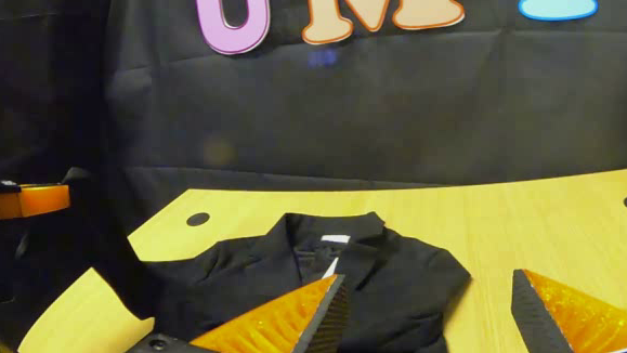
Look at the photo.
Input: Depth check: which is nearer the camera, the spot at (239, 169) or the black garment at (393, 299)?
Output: the black garment at (393, 299)
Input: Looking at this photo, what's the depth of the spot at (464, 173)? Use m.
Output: 0.757 m
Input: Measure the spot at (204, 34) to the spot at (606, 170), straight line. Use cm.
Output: 108.8 cm
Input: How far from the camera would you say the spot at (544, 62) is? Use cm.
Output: 56.9 cm
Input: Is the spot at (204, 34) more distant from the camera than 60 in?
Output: no
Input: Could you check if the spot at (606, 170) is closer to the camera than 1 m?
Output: yes
